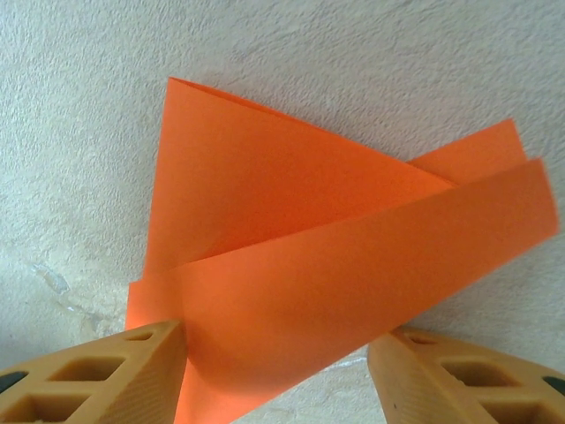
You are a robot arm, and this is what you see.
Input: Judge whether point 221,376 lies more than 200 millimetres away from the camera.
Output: No.
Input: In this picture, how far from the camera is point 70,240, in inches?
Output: 4.1 inches.
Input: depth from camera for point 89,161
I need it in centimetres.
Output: 8.9 centimetres.
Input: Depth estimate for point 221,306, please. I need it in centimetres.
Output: 8.3 centimetres.
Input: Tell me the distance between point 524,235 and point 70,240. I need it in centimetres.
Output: 11.6 centimetres.
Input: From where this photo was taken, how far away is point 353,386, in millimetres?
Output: 100 millimetres.
